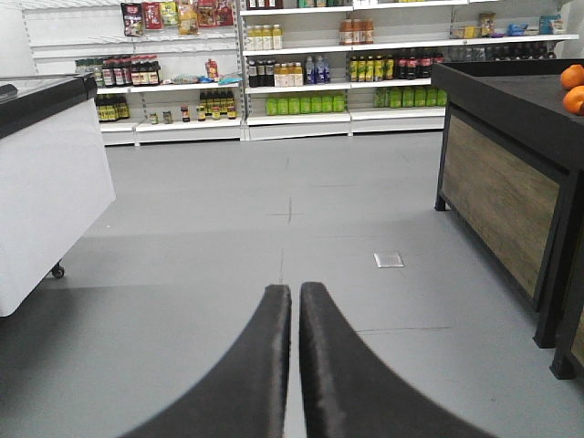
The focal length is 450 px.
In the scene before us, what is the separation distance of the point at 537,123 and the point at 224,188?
1.987 meters

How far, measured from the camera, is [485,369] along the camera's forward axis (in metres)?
1.374

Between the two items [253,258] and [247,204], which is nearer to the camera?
[253,258]

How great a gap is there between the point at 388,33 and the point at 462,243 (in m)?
2.541

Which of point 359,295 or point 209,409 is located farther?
point 359,295

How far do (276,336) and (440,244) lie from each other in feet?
7.001

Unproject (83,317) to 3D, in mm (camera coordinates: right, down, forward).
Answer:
(-780, 421, 1721)

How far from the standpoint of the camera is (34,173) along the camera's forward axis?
132.3 cm

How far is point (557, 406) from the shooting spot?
1.230 metres

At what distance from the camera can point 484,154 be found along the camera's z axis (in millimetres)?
1803

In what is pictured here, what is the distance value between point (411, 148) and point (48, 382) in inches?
113.72

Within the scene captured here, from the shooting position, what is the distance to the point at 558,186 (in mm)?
1313

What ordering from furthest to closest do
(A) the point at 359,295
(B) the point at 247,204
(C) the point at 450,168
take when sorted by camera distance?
(B) the point at 247,204 > (C) the point at 450,168 > (A) the point at 359,295

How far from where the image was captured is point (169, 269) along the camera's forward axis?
79.18 inches

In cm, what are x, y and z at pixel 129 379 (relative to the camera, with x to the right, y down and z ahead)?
(-49.9, 53.8, 141.3)

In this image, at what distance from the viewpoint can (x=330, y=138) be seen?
3.916 m

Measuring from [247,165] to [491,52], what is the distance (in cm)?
239.7

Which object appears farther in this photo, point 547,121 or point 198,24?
point 198,24

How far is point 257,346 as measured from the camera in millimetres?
85

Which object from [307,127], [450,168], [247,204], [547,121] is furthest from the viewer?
[307,127]

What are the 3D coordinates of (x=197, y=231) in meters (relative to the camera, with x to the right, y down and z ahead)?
(-0.485, 0.134, 2.357)

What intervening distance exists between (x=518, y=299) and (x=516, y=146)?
0.573m

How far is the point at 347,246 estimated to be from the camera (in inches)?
83.93
